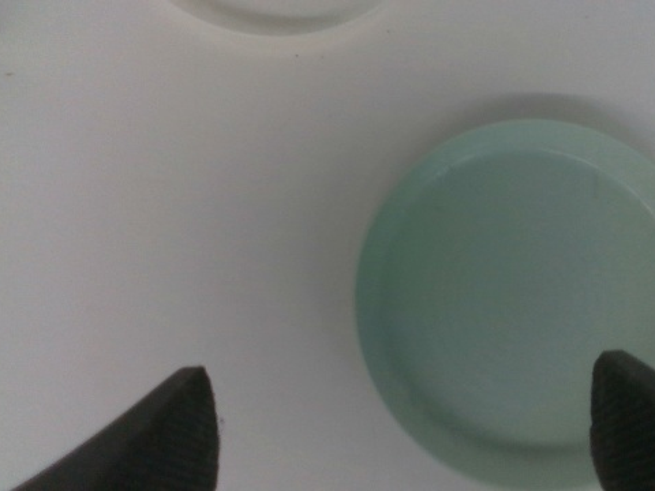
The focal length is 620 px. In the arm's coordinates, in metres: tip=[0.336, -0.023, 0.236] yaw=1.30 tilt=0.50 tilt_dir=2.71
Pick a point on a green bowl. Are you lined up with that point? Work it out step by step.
Green bowl: pixel (403, 371)
Spot straight below the gripper: (366, 358)
Gap right in the image ~ 0.020 m
Gap up in the image ~ -0.008 m
Image right, in the arm's axes = (cos(yaw), sin(yaw)) = (cos(1.30), sin(1.30)) = (0.267, 0.964)
Image up, in the arm's axes = (-sin(yaw), cos(yaw)) = (-0.964, 0.267)
Move = gap right * image right + gap up * image up = 0.020 * (0.267, 0.964) + (-0.008) * (-0.964, 0.267) = (0.013, 0.017) m
Target = tip + move = (0.336, -0.023) + (0.013, 0.017) = (0.349, -0.006) m
Distance to move = sqrt(0.013**2 + 0.017**2) = 0.021 m
Lined up (within 0.02 m)? 0.021 >= 0.02, so no
